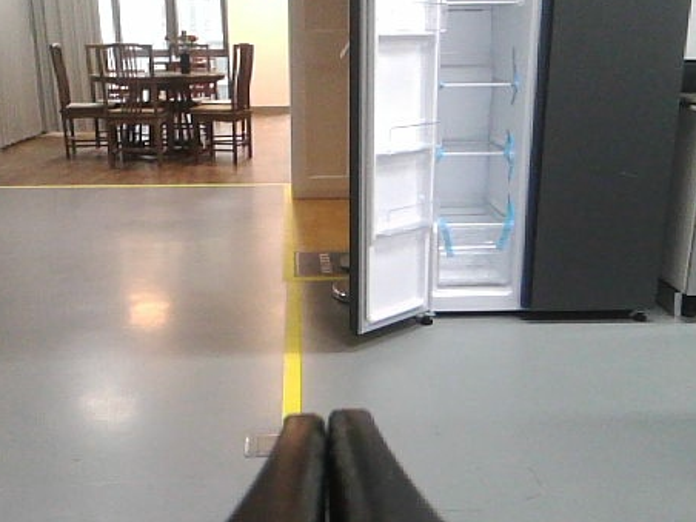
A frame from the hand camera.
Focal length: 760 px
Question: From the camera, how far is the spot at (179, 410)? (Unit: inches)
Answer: approximately 84.8 inches

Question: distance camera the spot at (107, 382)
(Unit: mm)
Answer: approximately 2343 millimetres

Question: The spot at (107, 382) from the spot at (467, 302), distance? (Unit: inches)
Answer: approximately 52.8 inches

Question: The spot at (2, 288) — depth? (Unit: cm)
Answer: approximately 327.9 centimetres

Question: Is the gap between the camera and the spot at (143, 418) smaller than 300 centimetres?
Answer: yep

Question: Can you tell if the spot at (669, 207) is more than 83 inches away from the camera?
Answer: yep

